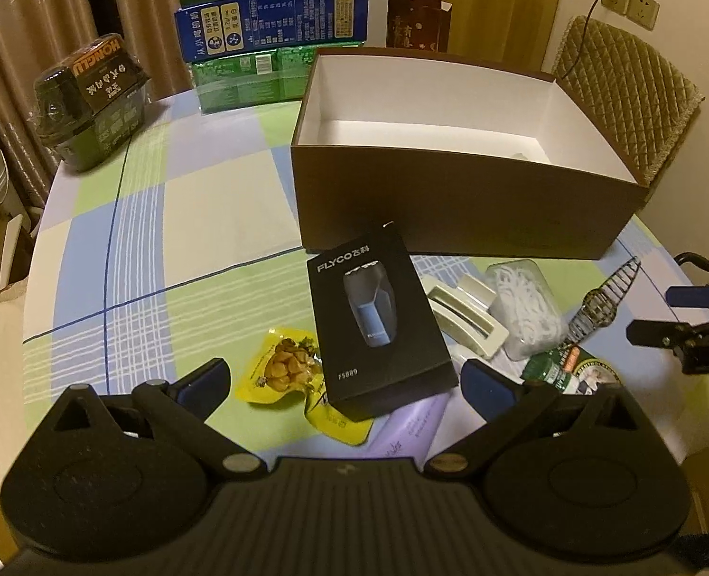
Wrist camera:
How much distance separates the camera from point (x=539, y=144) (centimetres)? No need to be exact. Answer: 46 centimeters
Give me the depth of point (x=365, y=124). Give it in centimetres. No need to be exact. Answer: 46 centimeters
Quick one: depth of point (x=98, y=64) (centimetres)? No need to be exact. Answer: 32 centimeters
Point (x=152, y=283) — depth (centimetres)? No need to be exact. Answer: 31 centimeters
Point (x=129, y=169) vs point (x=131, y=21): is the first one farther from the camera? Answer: no
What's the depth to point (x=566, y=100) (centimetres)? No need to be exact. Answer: 37 centimeters
